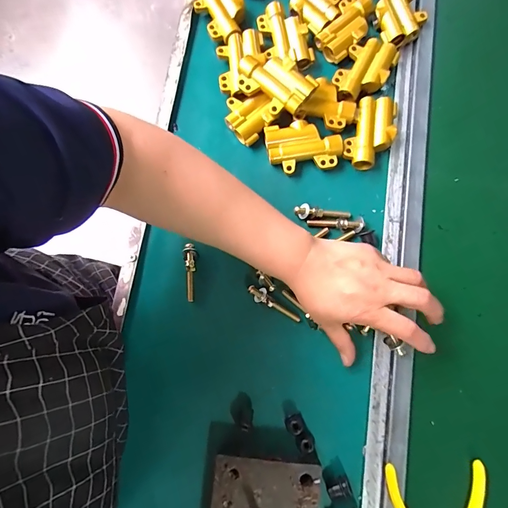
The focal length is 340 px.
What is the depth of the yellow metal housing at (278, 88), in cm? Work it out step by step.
Edge pixels: (243, 56), (304, 103)
Real size ≈ 8.7 cm
Apparent size = √((304 - 243)² + (103 - 56)²) = 77 px
Distance = focal length · real size / apparent size = 340 · 8.7 / 77 = 38.4 cm
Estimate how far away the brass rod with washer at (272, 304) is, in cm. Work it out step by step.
Edge pixels: (247, 290), (298, 316)
Real size ≈ 6.2 cm
Apparent size = √((298 - 247)² + (316 - 290)²) = 57 px
Distance = focal length · real size / apparent size = 340 · 6.2 / 57 = 37.0 cm
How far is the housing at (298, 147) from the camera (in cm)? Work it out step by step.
Edge pixels: (266, 146), (343, 146)
Real size ≈ 9.1 cm
Apparent size = 343 - 266 = 77 px
Distance = focal length · real size / apparent size = 340 · 9.1 / 77 = 40.2 cm
